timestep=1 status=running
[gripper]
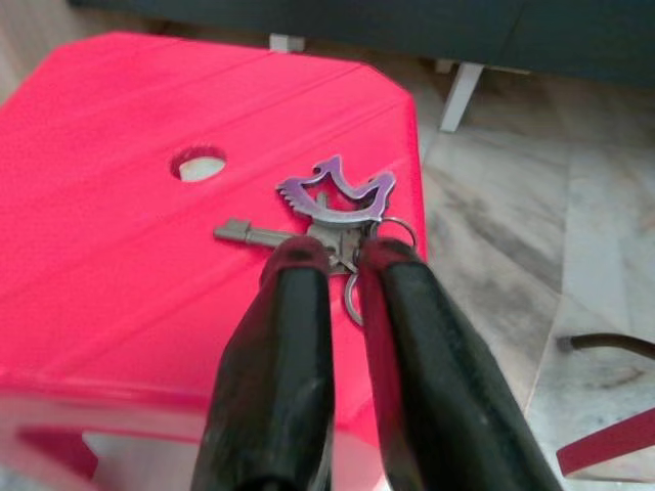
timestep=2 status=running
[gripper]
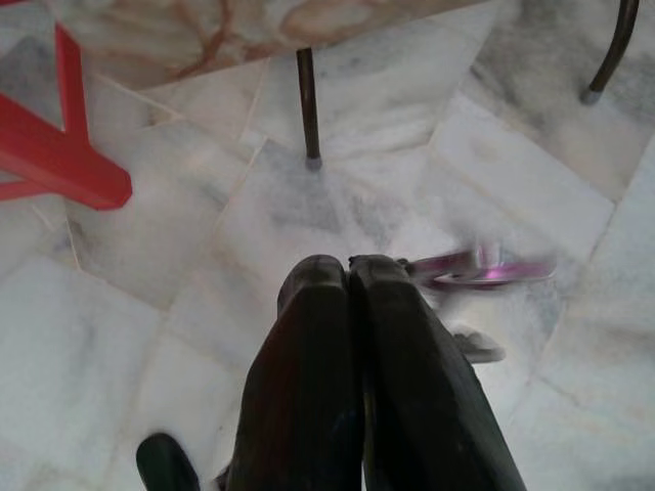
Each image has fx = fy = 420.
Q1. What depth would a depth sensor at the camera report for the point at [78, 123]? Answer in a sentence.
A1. The distance between the lens and the point at [78, 123] is 61cm.

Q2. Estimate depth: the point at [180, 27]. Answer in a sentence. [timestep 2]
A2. Along the camera's viewing axis, the point at [180, 27] is 40cm out.

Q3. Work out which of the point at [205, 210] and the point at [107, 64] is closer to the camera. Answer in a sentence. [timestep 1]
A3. Of the point at [205, 210] and the point at [107, 64], the lower depth value goes to the point at [205, 210].

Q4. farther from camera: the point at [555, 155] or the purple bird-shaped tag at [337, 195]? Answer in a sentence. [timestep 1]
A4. Of the pair the point at [555, 155] and the purple bird-shaped tag at [337, 195], the one farther out is the point at [555, 155].

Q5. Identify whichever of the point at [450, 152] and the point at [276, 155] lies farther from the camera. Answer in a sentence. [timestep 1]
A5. For the point at [450, 152] versus the point at [276, 155], the deeper object is the point at [450, 152].

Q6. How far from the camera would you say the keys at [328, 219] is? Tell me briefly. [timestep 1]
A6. The keys at [328, 219] are at a depth of 20cm.

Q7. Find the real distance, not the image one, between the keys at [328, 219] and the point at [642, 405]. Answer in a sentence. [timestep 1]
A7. The direct distance between the keys at [328, 219] and the point at [642, 405] works out to 69cm.

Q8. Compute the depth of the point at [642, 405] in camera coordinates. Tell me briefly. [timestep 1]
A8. The point at [642, 405] sits 62cm from the camera.

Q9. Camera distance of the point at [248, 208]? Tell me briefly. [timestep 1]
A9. The depth of the point at [248, 208] is 22cm.

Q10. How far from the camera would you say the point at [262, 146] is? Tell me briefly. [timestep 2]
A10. Measured from the camera, the point at [262, 146] is 71cm away.

